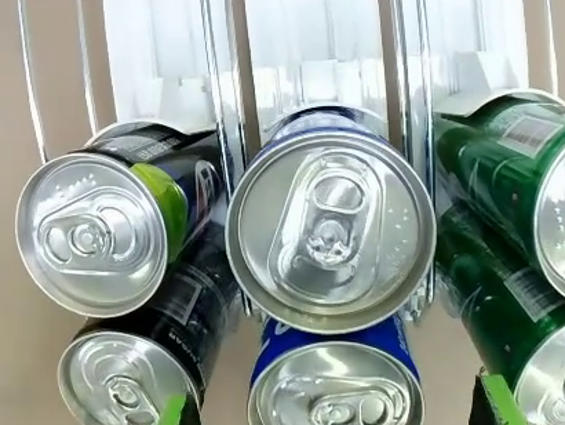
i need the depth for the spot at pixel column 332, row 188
118 millimetres
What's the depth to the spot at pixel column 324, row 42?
235 millimetres
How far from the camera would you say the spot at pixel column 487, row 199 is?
154 millimetres
